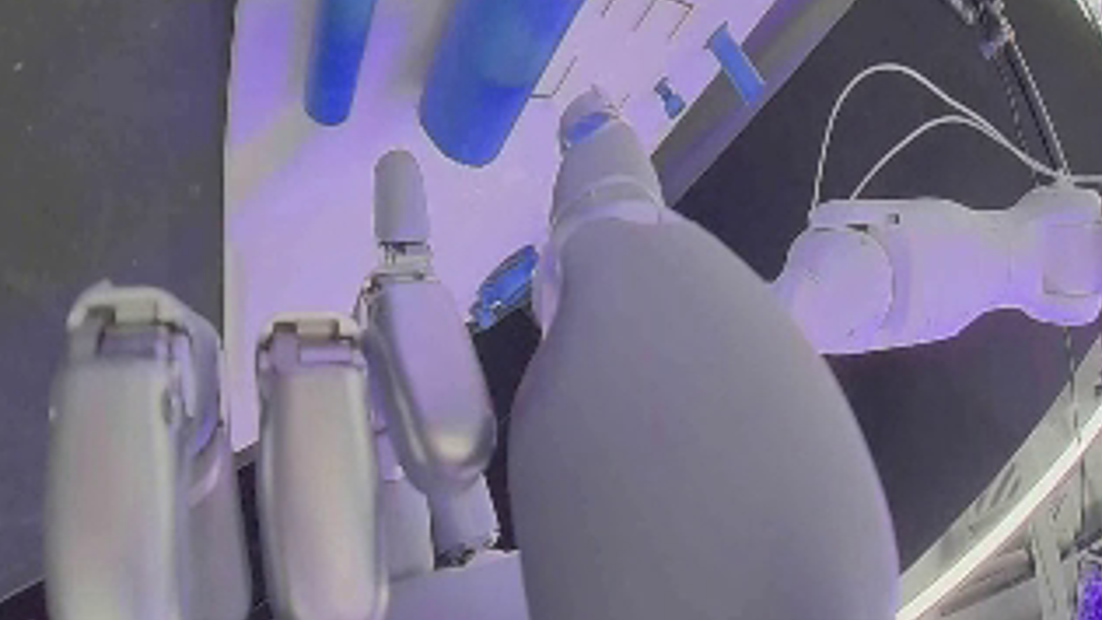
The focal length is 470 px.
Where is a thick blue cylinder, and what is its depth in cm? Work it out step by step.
Pixel: (498, 40)
Opposite edges: (442, 17), (542, 67)
Span in the image = √((542 − 442)² + (67 − 17)²) = 112 px
Actual span ≈ 3.3 cm
Distance from the camera = focal length × actual span / span in the image = 470 × 3.3 / 112 = 13.8 cm
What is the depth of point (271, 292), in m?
0.19
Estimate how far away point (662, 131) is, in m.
0.38
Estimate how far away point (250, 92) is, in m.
0.11
